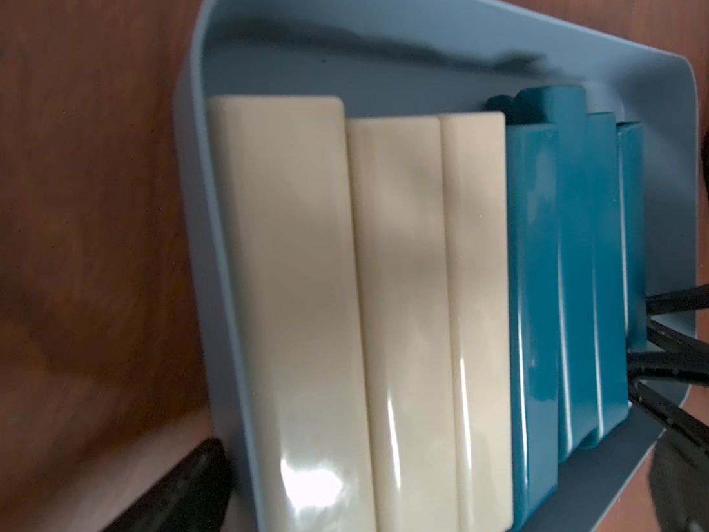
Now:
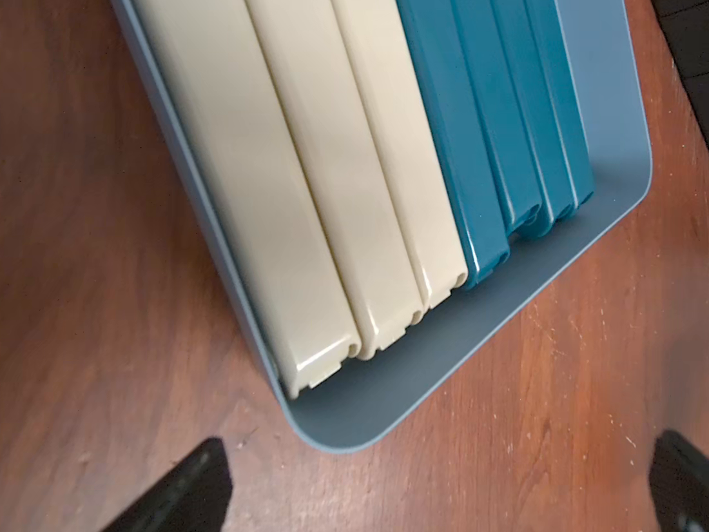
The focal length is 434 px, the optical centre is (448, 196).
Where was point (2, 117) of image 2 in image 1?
[73, 342]
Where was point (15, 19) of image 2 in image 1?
[118, 219]
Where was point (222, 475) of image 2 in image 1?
on the gripper
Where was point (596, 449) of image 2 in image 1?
out of view
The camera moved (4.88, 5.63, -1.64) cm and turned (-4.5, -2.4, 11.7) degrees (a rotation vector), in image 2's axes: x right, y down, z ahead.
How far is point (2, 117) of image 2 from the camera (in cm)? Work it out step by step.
Same point in image 1: (73, 342)
Lens distortion: small, but non-square pixels can throw off triangulation
Estimated depth ≈ 11.4 cm
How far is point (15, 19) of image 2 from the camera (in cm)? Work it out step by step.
Same point in image 1: (118, 219)
Lens distortion: small, but non-square pixels can throw off triangulation
Estimated depth ≈ 11.6 cm
